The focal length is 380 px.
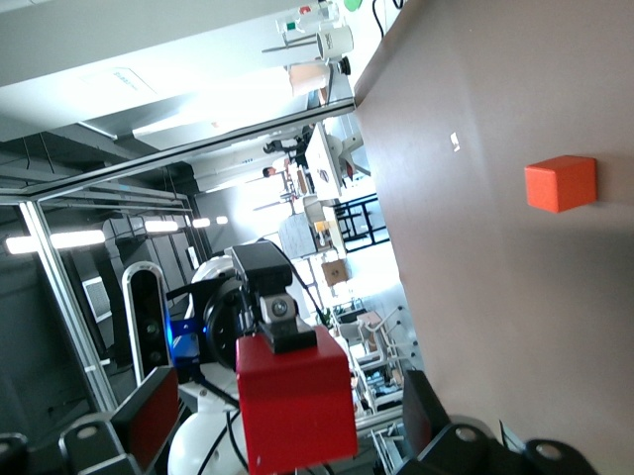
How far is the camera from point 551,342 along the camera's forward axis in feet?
1.91

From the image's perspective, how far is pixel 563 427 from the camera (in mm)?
622

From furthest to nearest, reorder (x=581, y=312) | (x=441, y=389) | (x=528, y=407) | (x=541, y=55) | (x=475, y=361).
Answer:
(x=441, y=389)
(x=475, y=361)
(x=528, y=407)
(x=581, y=312)
(x=541, y=55)

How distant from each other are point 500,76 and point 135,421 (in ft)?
1.91

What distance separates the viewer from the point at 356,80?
126.1 cm

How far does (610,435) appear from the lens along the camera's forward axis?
1.678 feet

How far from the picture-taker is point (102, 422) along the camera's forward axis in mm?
112

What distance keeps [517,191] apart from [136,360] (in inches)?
20.97

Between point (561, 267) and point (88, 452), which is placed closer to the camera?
point (88, 452)

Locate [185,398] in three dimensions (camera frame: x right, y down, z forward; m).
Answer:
(-0.126, 0.150, 0.360)

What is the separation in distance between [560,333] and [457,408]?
746 millimetres

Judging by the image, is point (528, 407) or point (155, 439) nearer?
point (155, 439)

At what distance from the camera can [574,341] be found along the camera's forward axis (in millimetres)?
528

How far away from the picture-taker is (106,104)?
2842 millimetres

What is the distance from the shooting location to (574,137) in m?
0.42

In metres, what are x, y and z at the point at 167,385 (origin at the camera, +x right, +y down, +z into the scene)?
(-0.056, 0.054, 0.141)

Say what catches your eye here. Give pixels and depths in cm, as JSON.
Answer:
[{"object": "red block", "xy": [295, 401], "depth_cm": 16.0}, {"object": "orange cube", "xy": [562, 182], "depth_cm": 40.5}]

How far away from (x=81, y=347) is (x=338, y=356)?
4.900 feet
